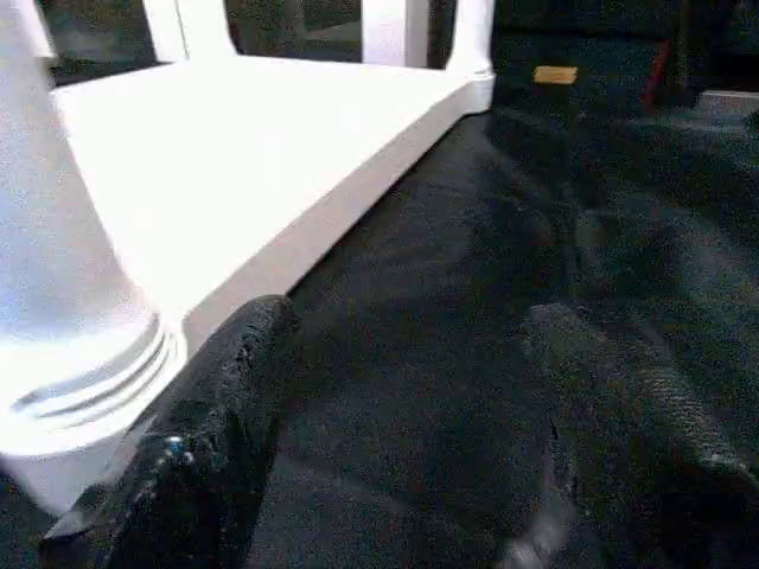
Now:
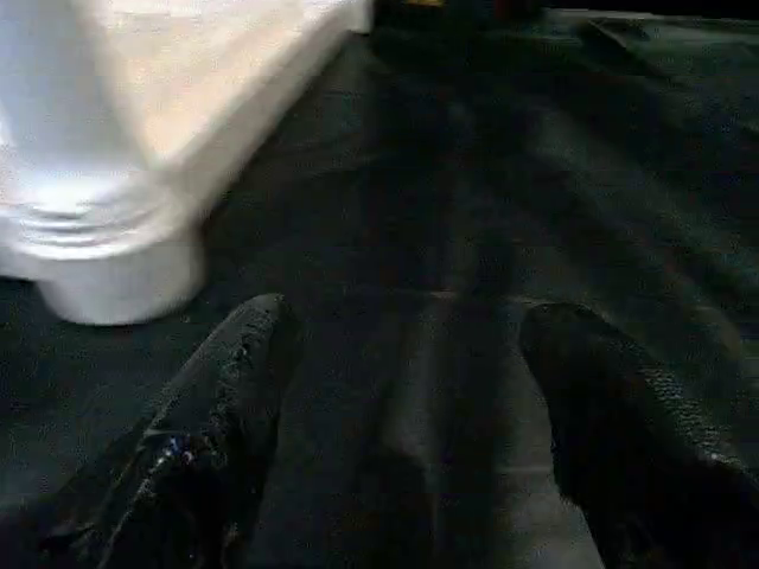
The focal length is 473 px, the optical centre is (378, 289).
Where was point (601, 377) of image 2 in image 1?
on the gripper
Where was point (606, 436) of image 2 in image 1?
on the gripper
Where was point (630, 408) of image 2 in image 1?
on the gripper
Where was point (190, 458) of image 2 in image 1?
on the gripper
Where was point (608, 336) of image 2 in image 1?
on the gripper
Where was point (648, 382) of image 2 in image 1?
on the gripper
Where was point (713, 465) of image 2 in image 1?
on the gripper
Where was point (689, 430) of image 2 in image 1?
on the gripper
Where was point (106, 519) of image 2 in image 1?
on the gripper
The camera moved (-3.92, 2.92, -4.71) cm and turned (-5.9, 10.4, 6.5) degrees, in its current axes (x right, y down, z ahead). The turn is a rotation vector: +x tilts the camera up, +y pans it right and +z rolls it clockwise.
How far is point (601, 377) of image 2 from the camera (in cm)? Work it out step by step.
In image 1: it moves with the camera, so can't triangulate
Depth ≈ 7.6 cm
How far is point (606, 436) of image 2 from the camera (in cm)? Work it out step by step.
In image 1: it moves with the camera, so can't triangulate
Depth ≈ 7.4 cm
